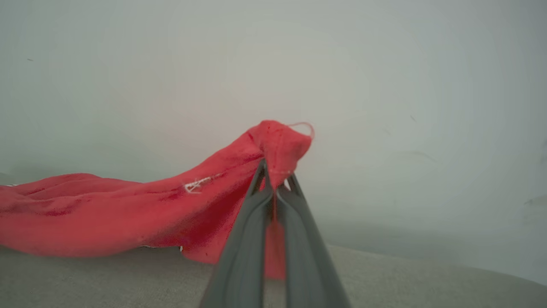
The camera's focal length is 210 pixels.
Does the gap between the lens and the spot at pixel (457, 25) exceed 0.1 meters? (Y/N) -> Y.
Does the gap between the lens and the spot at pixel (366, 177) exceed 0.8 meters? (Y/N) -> N.
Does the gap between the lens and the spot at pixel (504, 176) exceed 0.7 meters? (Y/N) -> N.
